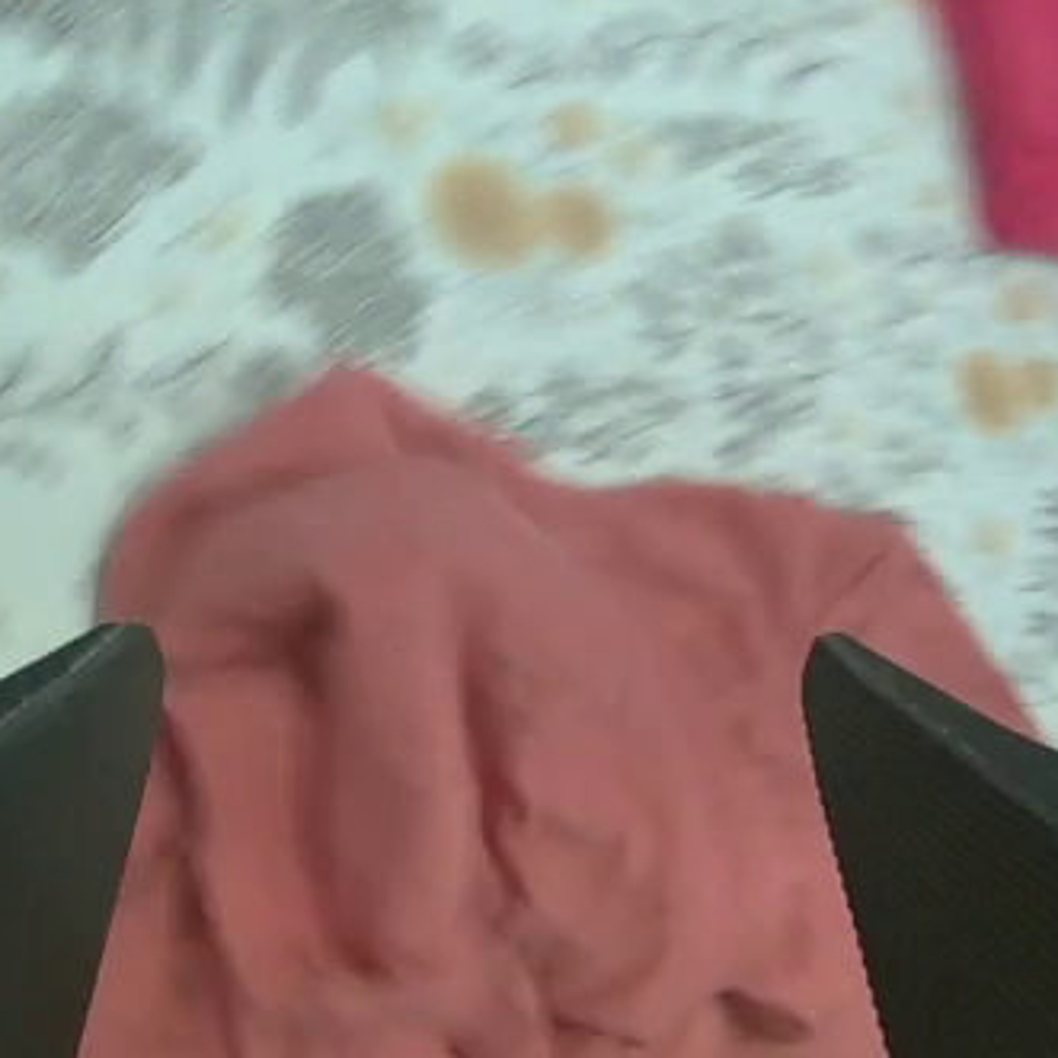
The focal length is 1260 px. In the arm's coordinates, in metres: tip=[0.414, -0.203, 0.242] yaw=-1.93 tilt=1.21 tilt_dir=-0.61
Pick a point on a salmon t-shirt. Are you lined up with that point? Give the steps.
Salmon t-shirt: pixel (509, 851)
Where the gripper would land, going straight down: (34, 756)
Error right in the picture ≈ 0.129 m
Error up in the picture ≈ -0.024 m
Picture right, in the arm's axes = (cos(yaw), sin(yaw)) = (cos(-1.93), sin(-1.93)) = (-0.352, -0.936)
Picture up, in the arm's axes = (-sin(yaw), cos(yaw)) = (0.936, -0.352)
Move = error right × picture right + error up × picture up = 0.129 × (-0.352, -0.936) + (-0.024) × (0.936, -0.352) = (-0.068, -0.112) m
Target = tip + move = (0.414, -0.203) + (-0.068, -0.112) = (0.346, -0.315) m
Distance to move = √((-0.068)² + (-0.112)²) = 0.131 m
Lined up (within 0.02 m)? 0.131 ≥ 0.02, so no
